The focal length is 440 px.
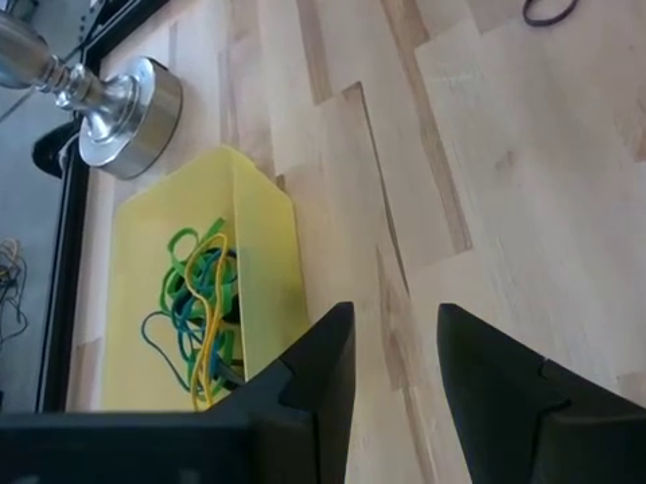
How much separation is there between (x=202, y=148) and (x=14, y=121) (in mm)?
3674

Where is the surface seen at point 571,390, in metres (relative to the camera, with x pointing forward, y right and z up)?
(0.060, 0.036, -0.022)

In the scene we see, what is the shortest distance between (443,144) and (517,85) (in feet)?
0.177

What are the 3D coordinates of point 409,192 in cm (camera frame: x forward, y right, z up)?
(27.1, 5.5, 3.1)

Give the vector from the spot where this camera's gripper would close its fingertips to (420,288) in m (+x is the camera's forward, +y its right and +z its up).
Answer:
(0.141, 0.038, -0.007)

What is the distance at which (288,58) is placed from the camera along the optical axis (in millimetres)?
379

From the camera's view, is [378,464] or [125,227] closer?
[378,464]

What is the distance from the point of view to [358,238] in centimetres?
28.4

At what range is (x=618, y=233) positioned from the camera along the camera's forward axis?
19.7cm

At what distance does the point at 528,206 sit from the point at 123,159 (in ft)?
1.270

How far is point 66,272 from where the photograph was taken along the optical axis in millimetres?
474

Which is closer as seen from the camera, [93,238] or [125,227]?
[125,227]

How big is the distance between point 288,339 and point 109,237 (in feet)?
0.950

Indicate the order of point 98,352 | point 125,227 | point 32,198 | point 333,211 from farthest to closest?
point 32,198
point 98,352
point 125,227
point 333,211

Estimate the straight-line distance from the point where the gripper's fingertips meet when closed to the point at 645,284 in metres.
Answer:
0.148

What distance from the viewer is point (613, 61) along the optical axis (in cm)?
22.0

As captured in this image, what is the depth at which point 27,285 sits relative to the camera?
8.077 feet

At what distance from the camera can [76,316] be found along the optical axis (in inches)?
18.02

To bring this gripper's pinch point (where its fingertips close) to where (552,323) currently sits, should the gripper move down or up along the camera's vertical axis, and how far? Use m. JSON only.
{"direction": "down", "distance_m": 0.020}

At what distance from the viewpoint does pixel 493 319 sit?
0.723ft

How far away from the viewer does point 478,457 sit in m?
0.078

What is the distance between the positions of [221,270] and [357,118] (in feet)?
0.475

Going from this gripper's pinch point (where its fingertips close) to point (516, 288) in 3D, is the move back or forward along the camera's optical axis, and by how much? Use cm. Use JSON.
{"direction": "forward", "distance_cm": 10.9}

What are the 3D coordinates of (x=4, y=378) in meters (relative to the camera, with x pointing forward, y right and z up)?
(2.307, -1.600, -0.690)

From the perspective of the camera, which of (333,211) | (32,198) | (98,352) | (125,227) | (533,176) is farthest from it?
(32,198)

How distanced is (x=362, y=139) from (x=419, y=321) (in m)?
0.136

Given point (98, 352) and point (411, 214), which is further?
point (98, 352)
